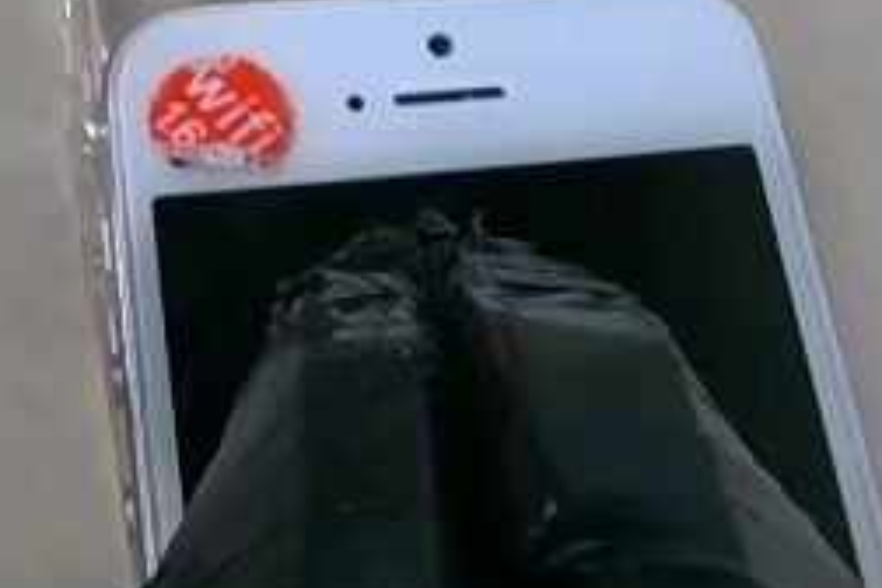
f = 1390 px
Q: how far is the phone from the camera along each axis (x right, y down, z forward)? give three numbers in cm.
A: (2.8, 0.2, 11.5)
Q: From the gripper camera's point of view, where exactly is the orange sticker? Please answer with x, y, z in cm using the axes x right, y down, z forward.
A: (-0.7, -0.6, 11.2)
